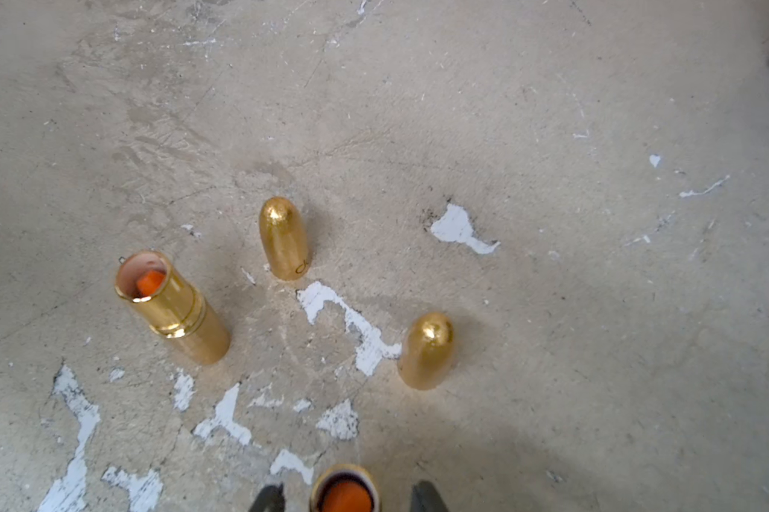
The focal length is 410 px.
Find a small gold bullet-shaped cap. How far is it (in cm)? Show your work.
Pixel: (279, 221)
Edge pixels: (262, 243), (306, 232)
Size in the image = √((306 - 262)² + (243 - 232)²) = 45 px
Physical size ≈ 1.8 cm
Depth = focal length × physical size / size in the image = 410 × 1.8 / 45 = 16.4 cm
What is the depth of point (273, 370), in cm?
16.5
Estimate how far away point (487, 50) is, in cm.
24.7
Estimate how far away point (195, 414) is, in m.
0.16
